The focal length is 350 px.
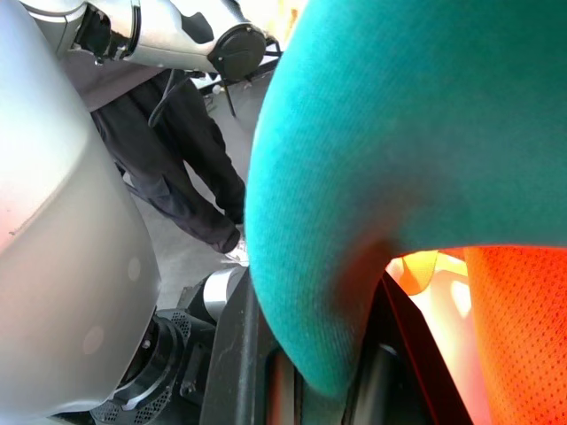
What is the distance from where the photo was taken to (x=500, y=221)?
6.0cm

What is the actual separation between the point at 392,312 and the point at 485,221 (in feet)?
0.07

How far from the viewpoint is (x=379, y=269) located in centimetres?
6.4

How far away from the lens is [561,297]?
86 millimetres

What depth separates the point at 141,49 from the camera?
0.31m

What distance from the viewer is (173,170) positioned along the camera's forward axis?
2.921 feet

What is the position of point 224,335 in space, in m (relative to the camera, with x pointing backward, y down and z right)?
(-0.061, 0.022, -0.010)

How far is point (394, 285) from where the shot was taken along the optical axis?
67mm

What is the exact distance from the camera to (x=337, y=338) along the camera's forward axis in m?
0.06

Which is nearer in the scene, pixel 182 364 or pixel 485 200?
pixel 485 200

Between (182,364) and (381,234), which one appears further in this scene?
(182,364)

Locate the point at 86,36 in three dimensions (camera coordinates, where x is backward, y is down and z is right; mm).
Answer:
(-276, -140, -154)

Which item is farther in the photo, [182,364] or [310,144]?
[182,364]

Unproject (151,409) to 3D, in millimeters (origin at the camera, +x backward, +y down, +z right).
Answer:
(-201, 115, -74)

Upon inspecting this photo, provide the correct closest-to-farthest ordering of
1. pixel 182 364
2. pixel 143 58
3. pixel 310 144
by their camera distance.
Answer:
pixel 310 144
pixel 182 364
pixel 143 58

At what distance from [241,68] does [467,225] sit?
36.2cm

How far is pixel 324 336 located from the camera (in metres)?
0.06

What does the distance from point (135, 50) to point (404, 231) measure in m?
0.33

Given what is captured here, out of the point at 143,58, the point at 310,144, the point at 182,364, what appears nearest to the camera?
the point at 310,144

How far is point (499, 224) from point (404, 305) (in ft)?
0.07

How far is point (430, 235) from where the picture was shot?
6.3cm

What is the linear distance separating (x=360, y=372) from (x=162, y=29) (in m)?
0.34
